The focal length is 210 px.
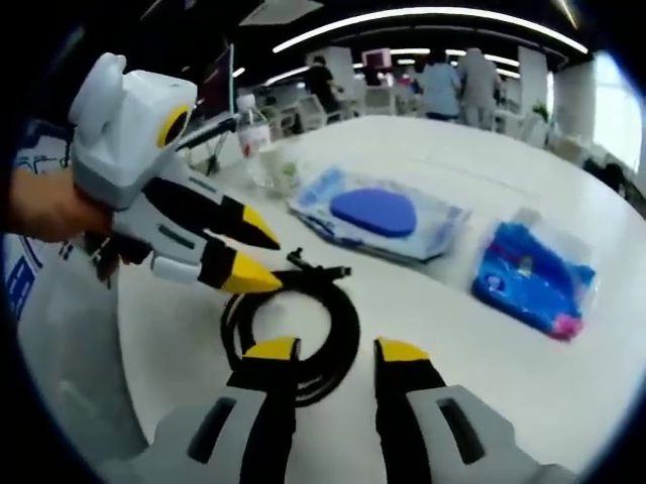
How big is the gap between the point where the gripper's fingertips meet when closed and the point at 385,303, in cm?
4.7

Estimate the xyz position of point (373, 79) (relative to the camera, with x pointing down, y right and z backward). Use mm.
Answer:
(-2278, 566, -2228)

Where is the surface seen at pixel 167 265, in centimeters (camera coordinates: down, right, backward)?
(1.1, -9.2, -9.3)

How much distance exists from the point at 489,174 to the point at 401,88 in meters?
4.518

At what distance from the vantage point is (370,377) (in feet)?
0.392

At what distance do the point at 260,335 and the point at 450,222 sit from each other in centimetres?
20.4

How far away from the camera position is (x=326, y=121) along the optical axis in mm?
2655

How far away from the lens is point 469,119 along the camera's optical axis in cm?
176.1

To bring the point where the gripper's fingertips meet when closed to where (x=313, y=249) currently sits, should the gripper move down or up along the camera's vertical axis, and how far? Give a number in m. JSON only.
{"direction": "up", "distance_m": 0.051}

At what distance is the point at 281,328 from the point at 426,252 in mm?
138

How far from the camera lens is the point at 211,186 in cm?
15.3

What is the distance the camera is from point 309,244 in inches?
9.09

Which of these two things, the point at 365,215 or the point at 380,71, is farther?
the point at 380,71

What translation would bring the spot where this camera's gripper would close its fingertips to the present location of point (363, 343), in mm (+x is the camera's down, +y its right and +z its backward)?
(14, 11, -12)

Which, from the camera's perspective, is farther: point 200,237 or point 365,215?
point 365,215

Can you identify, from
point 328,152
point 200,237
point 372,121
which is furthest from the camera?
point 372,121

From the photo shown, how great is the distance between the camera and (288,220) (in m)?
0.275

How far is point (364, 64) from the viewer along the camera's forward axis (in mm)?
2458

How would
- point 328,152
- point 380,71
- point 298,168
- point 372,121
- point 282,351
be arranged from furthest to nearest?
point 380,71, point 372,121, point 328,152, point 298,168, point 282,351

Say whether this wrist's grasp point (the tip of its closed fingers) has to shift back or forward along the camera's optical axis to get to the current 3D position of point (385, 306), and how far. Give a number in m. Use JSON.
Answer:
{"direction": "forward", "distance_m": 0.033}

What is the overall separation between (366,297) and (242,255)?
101 millimetres

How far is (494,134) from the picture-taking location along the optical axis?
578 millimetres

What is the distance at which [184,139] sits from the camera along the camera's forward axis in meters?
0.438

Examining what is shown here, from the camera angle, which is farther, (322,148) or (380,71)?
(380,71)

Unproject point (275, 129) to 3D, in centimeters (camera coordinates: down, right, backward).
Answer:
(-241.0, -118.7, -385.4)

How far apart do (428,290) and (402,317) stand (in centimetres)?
3.4

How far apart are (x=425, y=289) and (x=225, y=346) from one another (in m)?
0.169
